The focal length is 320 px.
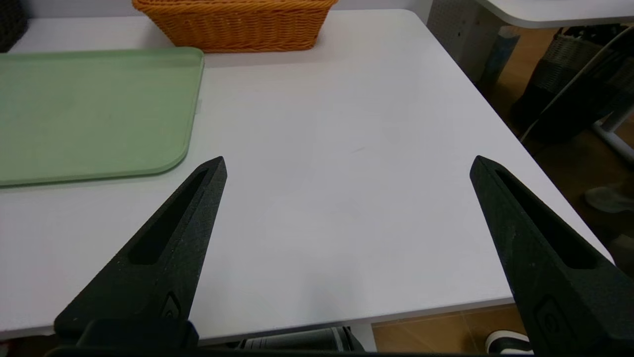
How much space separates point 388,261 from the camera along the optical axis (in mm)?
285

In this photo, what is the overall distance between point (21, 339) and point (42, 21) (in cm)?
59.0

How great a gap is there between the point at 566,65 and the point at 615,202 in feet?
1.88

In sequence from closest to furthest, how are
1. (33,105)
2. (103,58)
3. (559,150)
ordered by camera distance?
(33,105)
(103,58)
(559,150)

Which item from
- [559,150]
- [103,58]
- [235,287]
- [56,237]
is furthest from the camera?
[559,150]

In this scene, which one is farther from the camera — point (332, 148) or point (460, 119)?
point (460, 119)

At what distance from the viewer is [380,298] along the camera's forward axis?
0.26 meters

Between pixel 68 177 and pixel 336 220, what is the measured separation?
0.28 metres

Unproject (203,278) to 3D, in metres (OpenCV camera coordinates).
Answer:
(-0.098, 0.083, 0.270)

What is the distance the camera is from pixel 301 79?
475 millimetres

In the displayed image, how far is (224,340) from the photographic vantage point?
0.24 m

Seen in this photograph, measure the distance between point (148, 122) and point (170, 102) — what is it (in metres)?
0.04

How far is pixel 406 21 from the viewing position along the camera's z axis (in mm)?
622

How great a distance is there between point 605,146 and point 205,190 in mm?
2014

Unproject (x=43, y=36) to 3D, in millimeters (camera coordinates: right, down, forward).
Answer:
(-464, -241, 535)

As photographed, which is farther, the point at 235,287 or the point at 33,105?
the point at 33,105

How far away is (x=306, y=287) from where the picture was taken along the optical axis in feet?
0.88

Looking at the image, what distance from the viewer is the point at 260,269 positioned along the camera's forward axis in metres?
0.28

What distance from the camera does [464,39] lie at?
985 millimetres

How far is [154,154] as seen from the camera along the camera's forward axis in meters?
0.36

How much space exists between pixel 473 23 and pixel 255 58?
0.74 m

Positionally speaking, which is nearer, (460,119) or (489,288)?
(489,288)

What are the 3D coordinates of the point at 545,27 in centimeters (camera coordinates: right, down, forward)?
(46.6, -31.7, 65.8)
